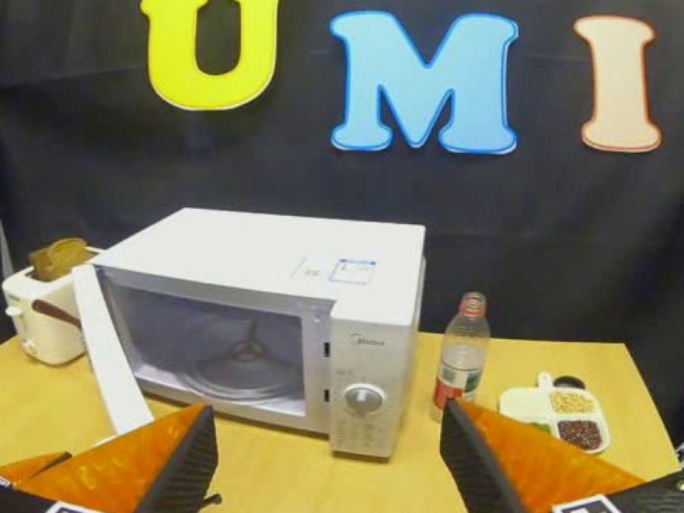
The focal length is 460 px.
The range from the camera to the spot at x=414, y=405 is 0.625 meters.
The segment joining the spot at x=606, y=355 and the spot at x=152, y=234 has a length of 0.802 meters.
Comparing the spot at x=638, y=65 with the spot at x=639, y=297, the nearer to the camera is the spot at x=638, y=65.
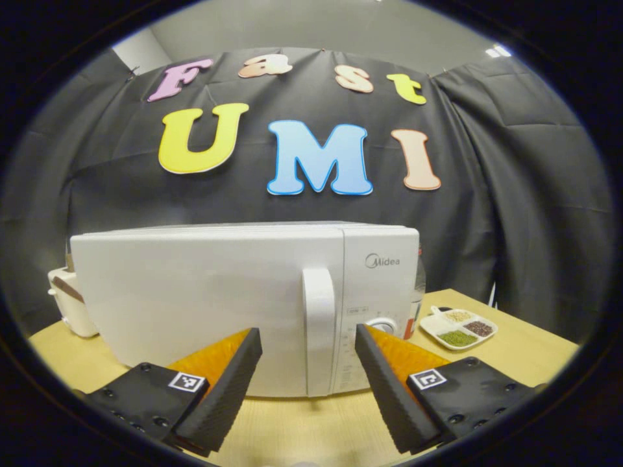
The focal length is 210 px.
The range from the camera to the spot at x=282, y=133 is 0.636 meters.
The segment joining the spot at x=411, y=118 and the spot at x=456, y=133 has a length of 0.265 meters.
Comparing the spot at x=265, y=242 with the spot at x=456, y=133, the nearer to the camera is the spot at x=265, y=242.
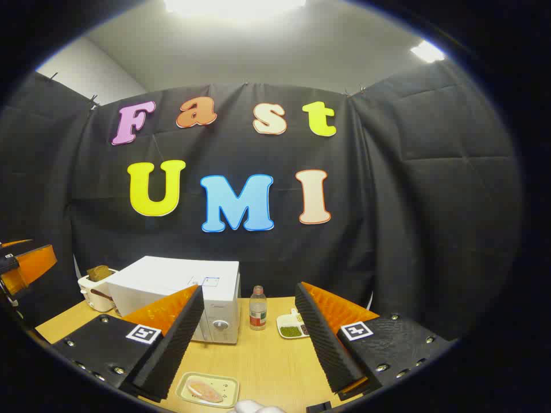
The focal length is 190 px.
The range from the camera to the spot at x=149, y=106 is 0.744 meters.
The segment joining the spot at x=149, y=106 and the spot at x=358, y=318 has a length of 1.277 meters.
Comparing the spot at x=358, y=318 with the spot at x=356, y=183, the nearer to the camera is the spot at x=358, y=318.
